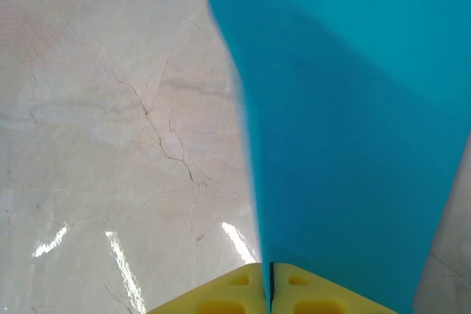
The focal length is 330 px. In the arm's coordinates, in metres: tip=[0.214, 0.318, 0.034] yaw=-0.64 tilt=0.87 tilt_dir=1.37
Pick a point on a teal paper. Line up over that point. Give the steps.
Teal paper: pixel (365, 67)
Going straight down, the gripper lands at: (303, 278)
Gap right in the image: about 0.030 m
Gap up in the image: about 0.072 m
Image right, in the arm's axes = (cos(yaw), sin(yaw)) = (cos(-0.64), sin(-0.64)) = (0.802, -0.597)
Image up, in the arm's axes = (-sin(yaw), cos(yaw)) = (0.597, 0.802)
Move = gap right * image right + gap up * image up = 0.030 * (0.802, -0.597) + 0.072 * (0.597, 0.802) = (0.067, 0.040) m
New position = tip + move = (0.214, 0.318) + (0.067, 0.040) = (0.281, 0.358) m
Length of the move = sqrt(0.067^2 + 0.040^2) = 0.078 m
Already lined up (within 0.02 m)? 0.078 >= 0.02, so no
